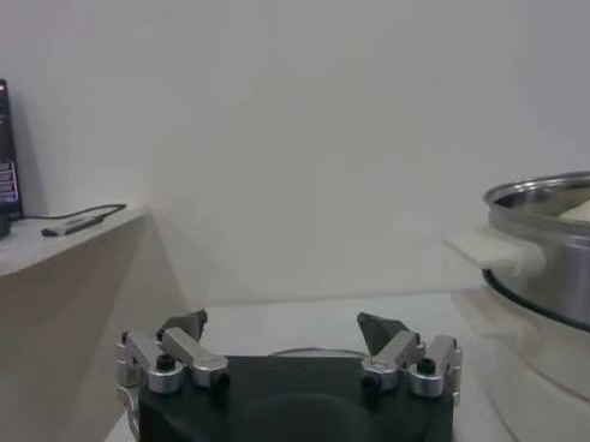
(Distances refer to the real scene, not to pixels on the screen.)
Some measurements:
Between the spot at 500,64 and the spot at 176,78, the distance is 0.53m.
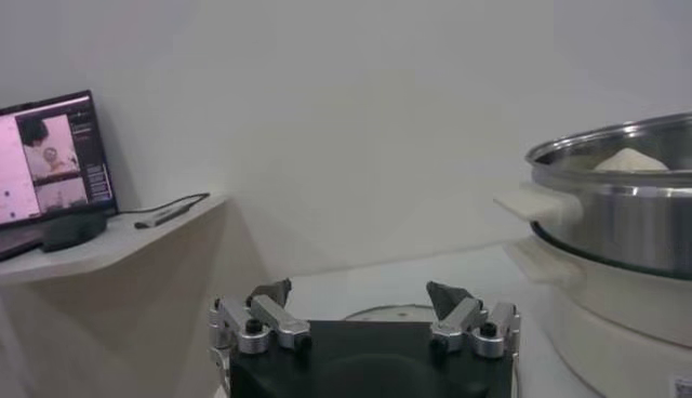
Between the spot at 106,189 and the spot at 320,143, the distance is 0.47m.
